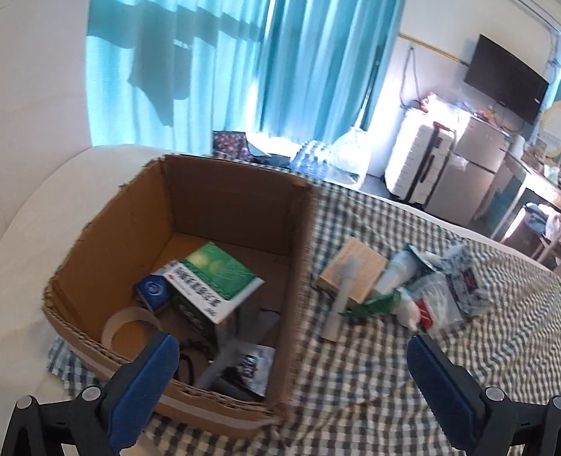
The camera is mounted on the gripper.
- Which is nearer to the camera, would you say: pixel 215,315 or pixel 494,341?
1: pixel 494,341
2: pixel 215,315
- 2
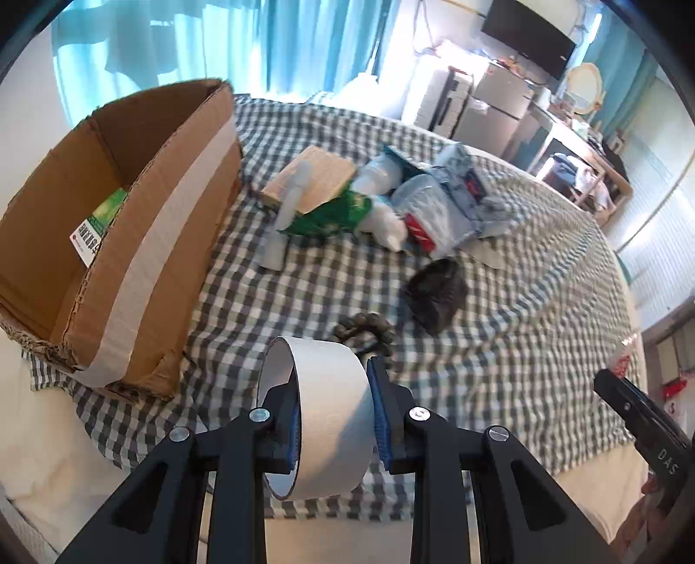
- Which is nearer to the camera, would you say: pixel 443,85 or pixel 192,181?
1: pixel 192,181
2: pixel 443,85
- 1
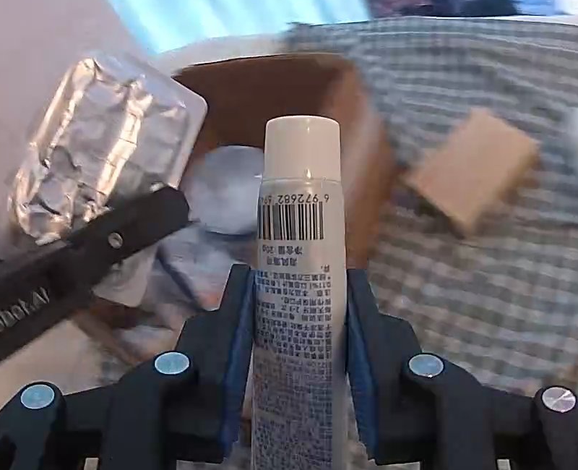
- Which is nearer to the camera, would you say: pixel 138,212 or pixel 189,412?
1: pixel 138,212
2: pixel 189,412
- 2
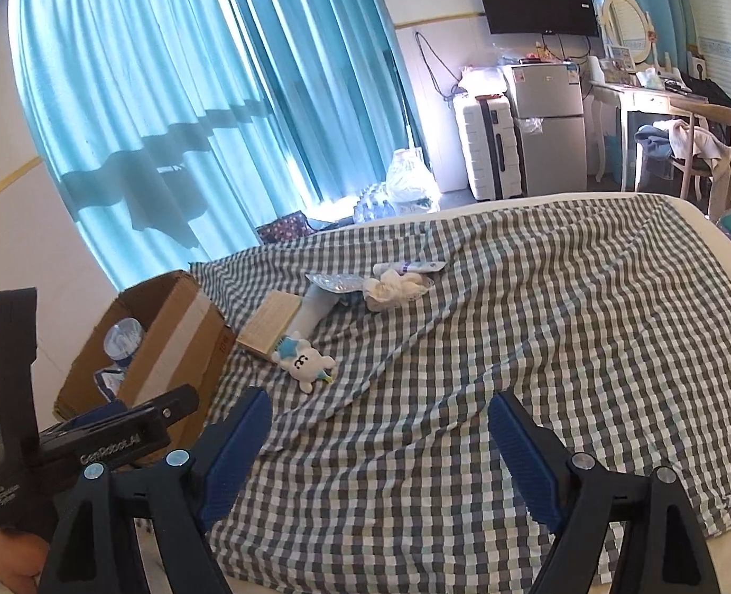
- Which is nearer to the camera, would you say: pixel 472,396 or pixel 214,183?
1: pixel 472,396
2: pixel 214,183
- 1
